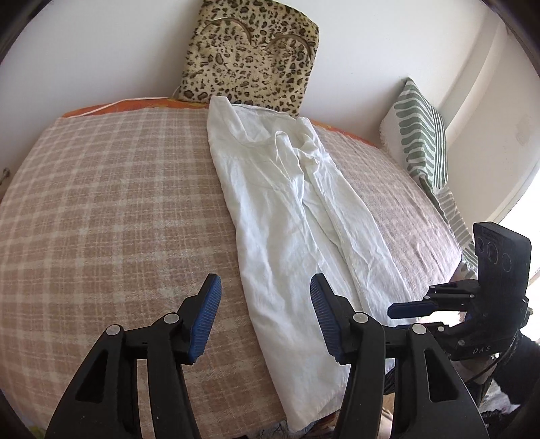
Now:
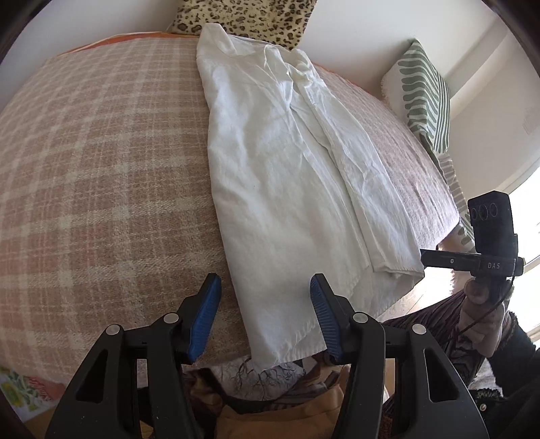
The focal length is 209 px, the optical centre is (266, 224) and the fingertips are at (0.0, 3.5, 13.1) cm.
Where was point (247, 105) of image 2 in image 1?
[267, 217]
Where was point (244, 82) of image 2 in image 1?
[260, 185]
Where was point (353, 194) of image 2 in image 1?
[359, 287]
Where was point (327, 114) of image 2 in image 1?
[336, 202]
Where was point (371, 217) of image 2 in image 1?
[374, 305]
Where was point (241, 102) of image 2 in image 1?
[261, 214]
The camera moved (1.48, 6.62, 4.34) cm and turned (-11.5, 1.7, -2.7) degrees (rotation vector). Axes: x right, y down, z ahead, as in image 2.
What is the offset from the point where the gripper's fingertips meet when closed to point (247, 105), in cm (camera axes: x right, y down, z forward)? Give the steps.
Match in image 1: (267, 217)
Lens distortion: too large to triangulate
Depth by eye ~ 18.9 cm
Right of the camera ~ -2.0 cm
Down from the camera ~ -12.3 cm
Offset = (right, down, depth) - fingertips = (-2.0, -12.3, 18.9) - (0.0, 3.5, 13.1) = (-2.0, -15.8, 5.8) cm
Would closing now pinch that exact spot? no
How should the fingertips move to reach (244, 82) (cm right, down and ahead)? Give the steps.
Match in image 1: (260, 185)
Lens distortion: too large to triangulate
Depth by eye ~ 20.3 cm
Right of the camera ~ -2.6 cm
Down from the camera ~ -16.7 cm
Offset = (right, down, depth) - fingertips = (-2.6, -16.7, 20.3) - (0.0, 3.5, 13.1) = (-2.6, -20.2, 7.2) cm
Would closing now pinch that exact spot? no
